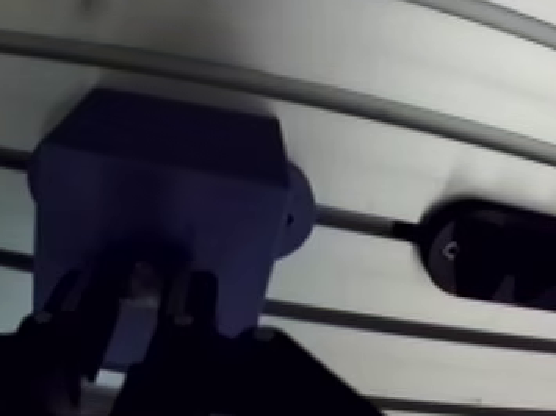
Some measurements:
Operator: What's the camera's distance to point column 160, row 207?
[A] 13.8 in
[B] 3.2 in
[C] 6.7 in
[D] 1.5 in
Robot: C
Operator: point column 185, row 85 further than 20 in from cam
[A] Yes
[B] No
Robot: B
Operator: I need the actual distance from point column 361, row 74 to point column 160, row 207, not the on-screen one.
[A] 6.6 in
[B] 2.5 in
[C] 4.1 in
Robot: C
